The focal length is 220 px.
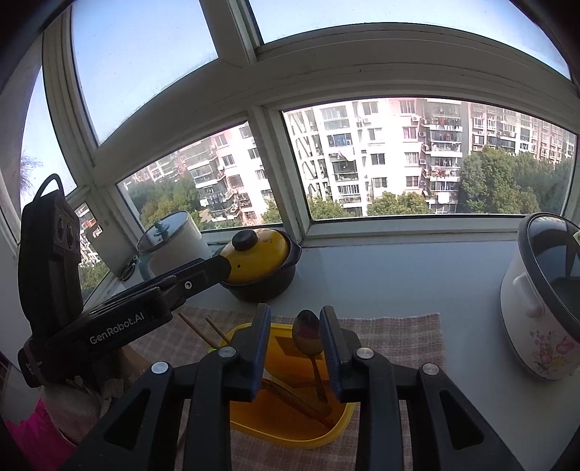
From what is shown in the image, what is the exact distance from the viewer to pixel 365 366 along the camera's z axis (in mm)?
73

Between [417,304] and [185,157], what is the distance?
0.642 meters

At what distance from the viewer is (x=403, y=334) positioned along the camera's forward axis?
0.305 metres

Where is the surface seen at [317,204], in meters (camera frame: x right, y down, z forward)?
(0.061, -0.115, 0.533)

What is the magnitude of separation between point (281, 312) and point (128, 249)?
2.459 feet

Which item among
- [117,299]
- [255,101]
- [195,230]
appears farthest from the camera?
[195,230]

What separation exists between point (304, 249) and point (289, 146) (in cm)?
24.2

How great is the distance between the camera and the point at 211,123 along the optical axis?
0.392 meters

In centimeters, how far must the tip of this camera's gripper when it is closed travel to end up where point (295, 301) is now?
29.8

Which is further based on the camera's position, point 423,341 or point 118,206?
point 118,206

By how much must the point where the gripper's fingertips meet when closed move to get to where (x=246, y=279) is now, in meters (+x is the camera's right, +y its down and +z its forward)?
(-0.082, 0.011, 0.258)

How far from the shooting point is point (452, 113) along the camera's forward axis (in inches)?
11.55

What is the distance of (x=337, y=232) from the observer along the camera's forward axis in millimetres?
525

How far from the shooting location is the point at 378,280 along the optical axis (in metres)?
0.409

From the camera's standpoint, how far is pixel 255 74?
11.64 inches

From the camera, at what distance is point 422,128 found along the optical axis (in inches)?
13.43

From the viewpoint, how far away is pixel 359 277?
0.426m

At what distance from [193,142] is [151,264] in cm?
31.2

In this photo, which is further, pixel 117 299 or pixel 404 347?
pixel 404 347

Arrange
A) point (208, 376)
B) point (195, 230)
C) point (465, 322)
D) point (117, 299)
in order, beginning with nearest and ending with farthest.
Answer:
point (208, 376)
point (117, 299)
point (465, 322)
point (195, 230)

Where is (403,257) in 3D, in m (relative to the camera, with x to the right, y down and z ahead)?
(0.237, 0.010, 0.434)

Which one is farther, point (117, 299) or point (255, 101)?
point (255, 101)

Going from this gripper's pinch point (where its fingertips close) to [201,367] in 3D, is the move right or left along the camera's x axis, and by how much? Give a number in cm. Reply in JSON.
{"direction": "left", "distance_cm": 3.5}

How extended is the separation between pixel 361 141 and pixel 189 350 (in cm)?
54.9

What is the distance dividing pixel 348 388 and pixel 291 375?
0.248 m

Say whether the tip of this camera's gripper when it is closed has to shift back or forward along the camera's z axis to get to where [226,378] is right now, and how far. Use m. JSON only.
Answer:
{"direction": "back", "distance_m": 0.059}

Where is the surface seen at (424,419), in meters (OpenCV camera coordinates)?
(0.043, 0.055, 0.048)
